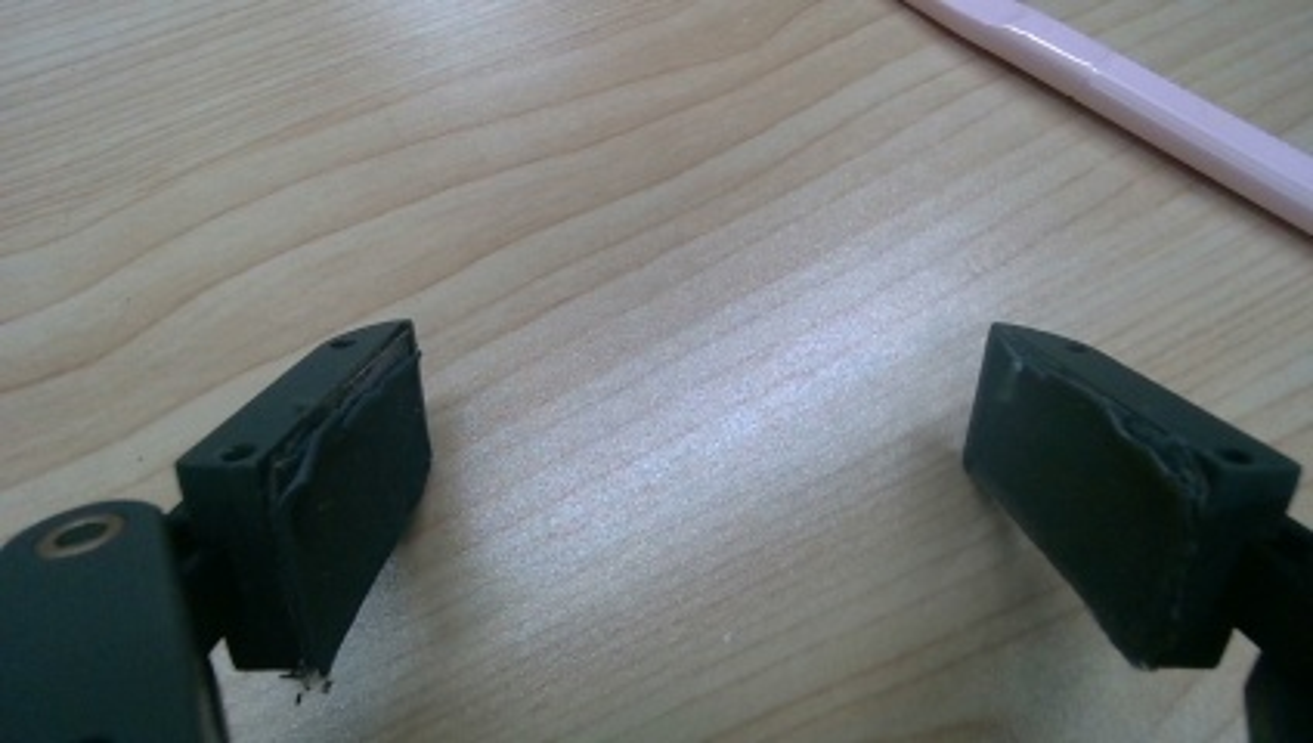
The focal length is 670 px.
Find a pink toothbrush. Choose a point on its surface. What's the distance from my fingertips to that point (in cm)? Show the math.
Where the fingertips would meet: at (716, 383), depth ≈ 11.2 cm
Pink toothbrush: at (1147, 103), depth ≈ 13.0 cm
Forward = object depth − fingertip depth = 13.0 − 11.2 = 1.8 cm
Right of the fingertips ≈ 8.6 cm
Down from the fingertips ≈ -5.4 cm
Total distance = √(forward² + right² + down²) = √(1.8² + 8.6² + (-5.4)²) = 10.3 cm
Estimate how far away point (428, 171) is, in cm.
12.5
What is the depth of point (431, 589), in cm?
9.5
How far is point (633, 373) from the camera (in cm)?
10.9
